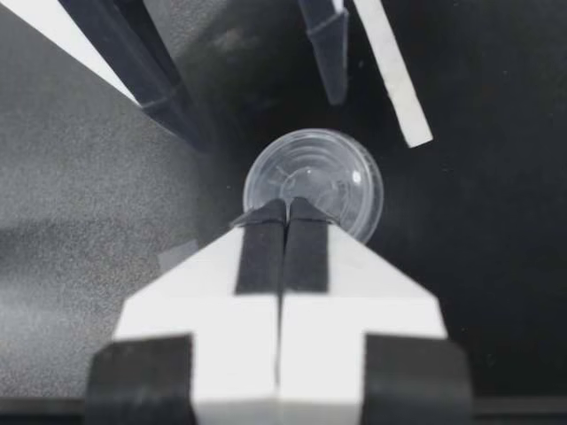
Tell me the distance from the viewpoint to point column 506, row 202. Tell me briefly.
Close to 18.5cm.

Say the depth of point column 526, row 163. Tell me briefly.
18.5cm or so.

If you stretched a string from point column 524, row 137 straight to point column 526, row 163, how long would it be? Tell me briefly.
It's about 0.9cm.

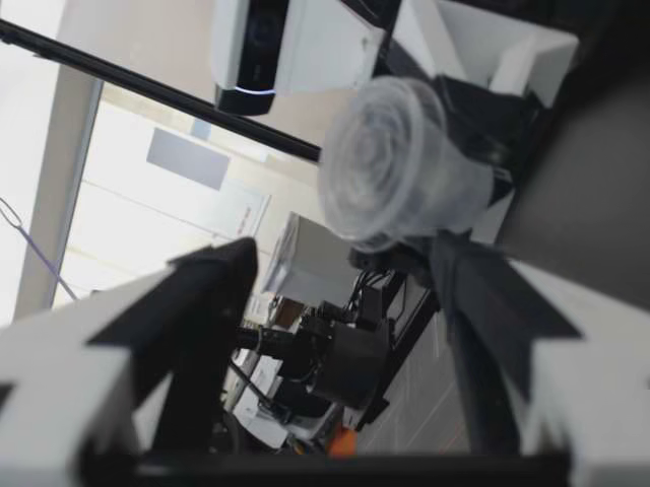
Tell me the distance from the viewpoint to point column 67, row 216. Tell me briefly.
Close to 484.6cm.

Say the depth of point column 286, row 161. Tell me briefly.
489.1cm or so.

If you stretched a string from point column 170, row 188 straight to point column 125, row 144, how long would it be? Tell me briefly.
It's about 45.1cm.

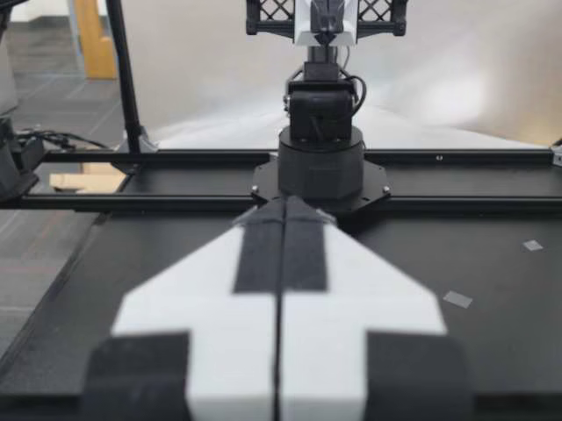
Tell me the distance from the viewpoint to point column 460, row 302. Tell me briefly.
Close to 62.4cm.

Say the depth of point column 118, row 203. Tell me briefly.
82.6cm or so.

If you stretched a string from point column 29, row 106 straight to point column 488, row 375, how long would it be? Tell me briefly.
It's about 336.5cm.

